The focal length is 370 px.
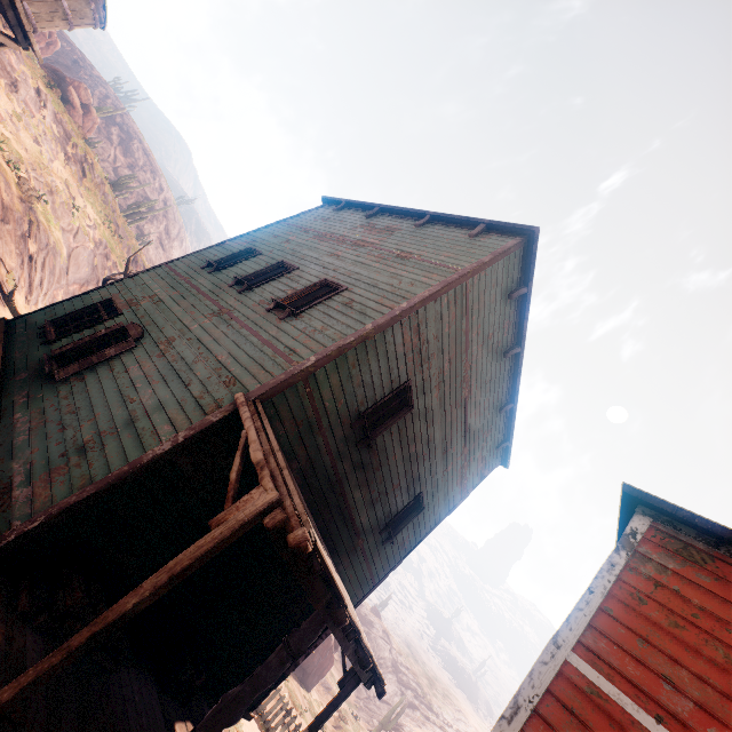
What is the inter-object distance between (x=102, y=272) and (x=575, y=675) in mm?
33058

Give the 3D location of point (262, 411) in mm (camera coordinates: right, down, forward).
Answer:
(-1438, 628, 5086)

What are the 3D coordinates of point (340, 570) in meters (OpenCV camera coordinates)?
(-0.62, 4.93, 8.84)

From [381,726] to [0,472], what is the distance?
44695 mm

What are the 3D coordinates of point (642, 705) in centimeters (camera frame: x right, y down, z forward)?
(240, 294, 318)

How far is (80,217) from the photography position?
82.3ft

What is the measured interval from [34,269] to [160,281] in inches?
554

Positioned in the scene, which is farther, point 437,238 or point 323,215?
point 323,215

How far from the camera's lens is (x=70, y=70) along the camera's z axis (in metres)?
52.5

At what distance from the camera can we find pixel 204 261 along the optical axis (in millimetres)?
10570

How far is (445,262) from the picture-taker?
26.0ft

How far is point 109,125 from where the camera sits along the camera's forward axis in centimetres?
5309

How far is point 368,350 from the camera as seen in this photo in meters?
6.43

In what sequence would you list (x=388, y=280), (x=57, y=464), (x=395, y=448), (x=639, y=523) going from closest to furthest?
(x=639, y=523)
(x=57, y=464)
(x=388, y=280)
(x=395, y=448)

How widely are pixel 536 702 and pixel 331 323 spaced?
5526 mm

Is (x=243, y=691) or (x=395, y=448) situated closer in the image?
(x=243, y=691)

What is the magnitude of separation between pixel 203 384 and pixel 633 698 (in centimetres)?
613

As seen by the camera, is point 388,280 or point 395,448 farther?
point 395,448

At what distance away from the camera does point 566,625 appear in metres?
3.78

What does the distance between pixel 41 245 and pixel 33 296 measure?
3.37 metres

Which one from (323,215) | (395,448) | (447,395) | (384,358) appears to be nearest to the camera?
(384,358)

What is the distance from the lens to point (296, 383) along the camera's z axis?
5.68m

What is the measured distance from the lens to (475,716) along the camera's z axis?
201ft
